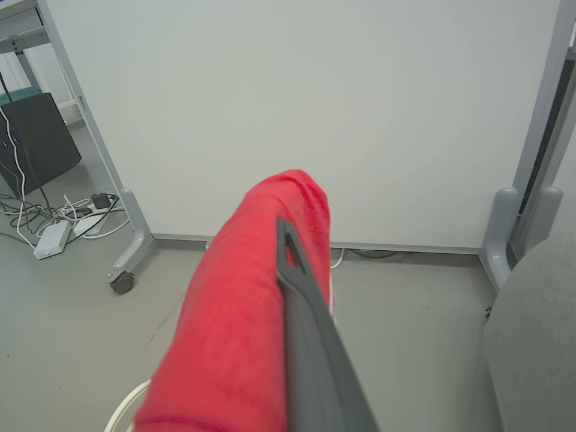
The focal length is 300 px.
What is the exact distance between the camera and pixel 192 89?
627mm

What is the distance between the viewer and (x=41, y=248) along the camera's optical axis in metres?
1.03

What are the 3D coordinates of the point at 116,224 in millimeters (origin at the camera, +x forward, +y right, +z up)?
(1151, -701, -35)

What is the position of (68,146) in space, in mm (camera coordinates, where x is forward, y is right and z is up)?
(1821, -1443, 456)

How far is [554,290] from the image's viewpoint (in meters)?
0.32

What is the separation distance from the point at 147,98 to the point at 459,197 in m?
0.73

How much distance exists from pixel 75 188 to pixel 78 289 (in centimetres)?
95.6

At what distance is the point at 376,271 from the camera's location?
0.78 metres

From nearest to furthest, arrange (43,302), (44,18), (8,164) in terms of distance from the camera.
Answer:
(44,18)
(43,302)
(8,164)

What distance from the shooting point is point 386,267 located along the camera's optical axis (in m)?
0.79

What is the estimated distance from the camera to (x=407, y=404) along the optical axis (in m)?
0.51

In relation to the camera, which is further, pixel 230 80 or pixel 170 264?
pixel 170 264

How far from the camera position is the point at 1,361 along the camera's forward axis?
2.171ft

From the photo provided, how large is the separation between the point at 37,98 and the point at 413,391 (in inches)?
84.86

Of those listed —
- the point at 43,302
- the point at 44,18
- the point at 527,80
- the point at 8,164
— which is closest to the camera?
the point at 527,80

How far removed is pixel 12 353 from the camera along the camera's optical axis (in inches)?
26.79

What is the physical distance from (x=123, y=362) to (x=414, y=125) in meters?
0.80

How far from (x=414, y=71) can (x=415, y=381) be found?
56.6 centimetres

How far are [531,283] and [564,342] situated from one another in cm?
9.2

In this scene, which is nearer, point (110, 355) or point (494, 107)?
point (494, 107)

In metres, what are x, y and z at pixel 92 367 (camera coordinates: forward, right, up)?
(0.631, -0.445, -0.345)

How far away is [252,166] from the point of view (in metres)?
0.70

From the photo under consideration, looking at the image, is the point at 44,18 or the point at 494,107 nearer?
the point at 494,107
